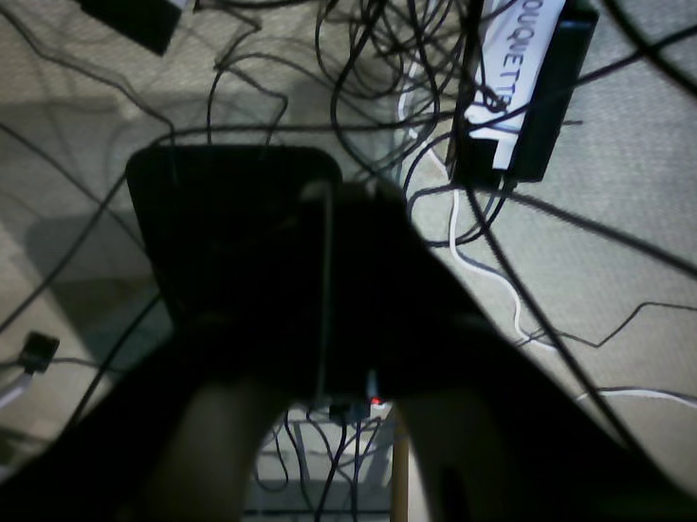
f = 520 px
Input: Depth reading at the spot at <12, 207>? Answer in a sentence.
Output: The distance between the lens and the spot at <12, 207> is 75.7 centimetres.
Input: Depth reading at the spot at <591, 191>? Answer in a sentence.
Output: The distance between the lens and the spot at <591, 191> is 73.9 centimetres.
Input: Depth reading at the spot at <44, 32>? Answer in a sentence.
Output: The distance between the lens and the spot at <44, 32> is 58.1 centimetres.
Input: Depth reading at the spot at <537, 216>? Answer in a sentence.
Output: The distance between the lens and the spot at <537, 216> is 77.3 centimetres.
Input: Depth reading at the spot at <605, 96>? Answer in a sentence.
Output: The distance between the lens and the spot at <605, 96> is 64.0 centimetres.
